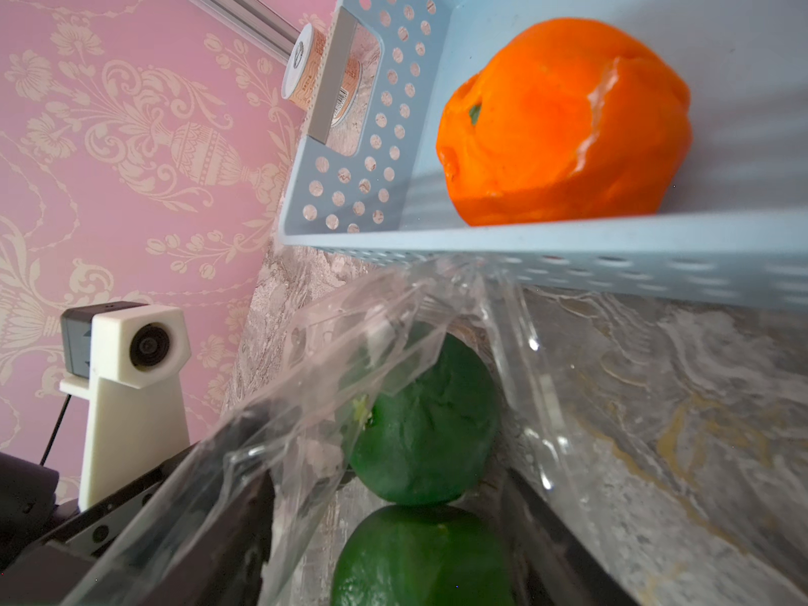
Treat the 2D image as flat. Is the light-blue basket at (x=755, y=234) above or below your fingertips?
above
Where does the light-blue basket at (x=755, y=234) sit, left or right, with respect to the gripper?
right
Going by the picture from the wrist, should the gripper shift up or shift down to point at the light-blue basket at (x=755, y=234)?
up
